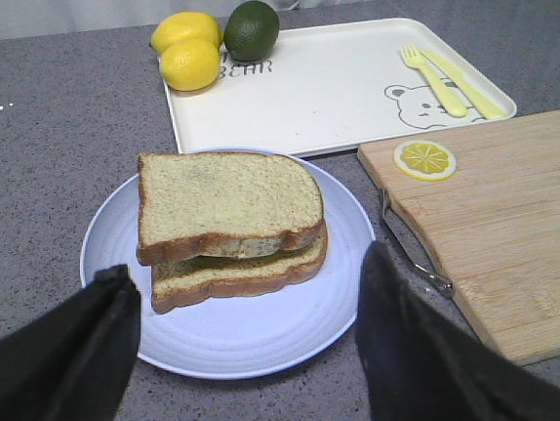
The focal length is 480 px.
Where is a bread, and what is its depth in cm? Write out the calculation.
Position in the image: (236, 205)
Edge pixels: (139, 209), (322, 204)
Size in pixels = sqrt((322 - 139)**2 + (209 - 204)**2) = 183 px
Physical size ~ 13.7 cm
Depth = focal length * physical size / size in pixels = 480 * 13.7 / 183 = 35.9 cm
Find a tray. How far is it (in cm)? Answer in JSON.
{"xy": [334, 88], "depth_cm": 58.5}
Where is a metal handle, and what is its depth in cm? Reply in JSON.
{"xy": [440, 281], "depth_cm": 36.6}
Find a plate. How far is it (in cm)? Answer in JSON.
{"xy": [228, 338], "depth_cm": 33.8}
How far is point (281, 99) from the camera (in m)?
0.567
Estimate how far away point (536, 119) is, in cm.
51.1
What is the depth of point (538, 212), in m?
0.410
